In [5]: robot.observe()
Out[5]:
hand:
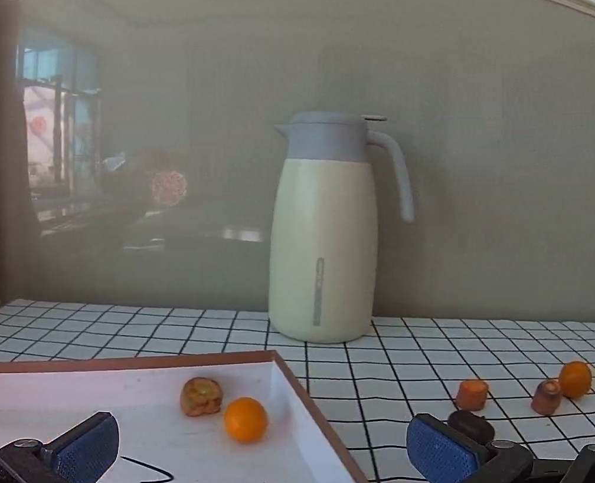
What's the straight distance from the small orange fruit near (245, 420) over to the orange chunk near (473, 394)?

210 millimetres

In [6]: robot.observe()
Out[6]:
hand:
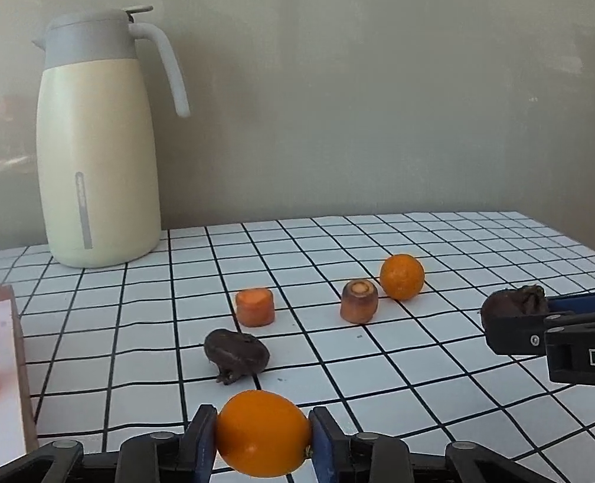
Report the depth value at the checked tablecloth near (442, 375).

275 millimetres

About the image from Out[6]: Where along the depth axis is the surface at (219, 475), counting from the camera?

191 millimetres

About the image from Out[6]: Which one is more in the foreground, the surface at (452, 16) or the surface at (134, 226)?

The surface at (134, 226)

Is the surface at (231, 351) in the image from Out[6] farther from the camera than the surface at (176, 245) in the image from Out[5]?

No

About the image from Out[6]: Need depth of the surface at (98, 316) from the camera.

336 millimetres

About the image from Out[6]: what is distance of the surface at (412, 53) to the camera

592 millimetres

